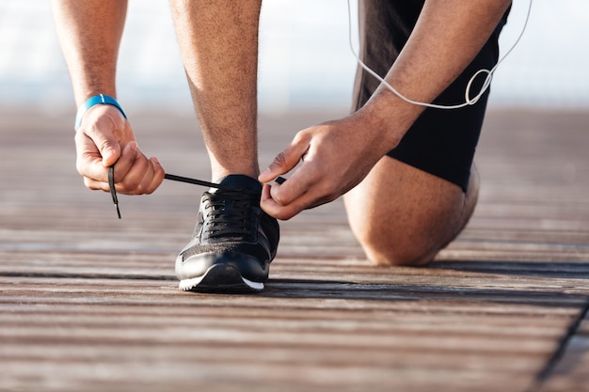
Query: What depth does the camera see the shoe sole at (220, 281) at?
Result: 1.75 m
Query: Give the depth of the black sneaker at (230, 241) relative to the camera.
Result: 1.79 m
Query: For this image, is the spot at pixel (225, 113) less than 1 m away from the camera?
Result: No
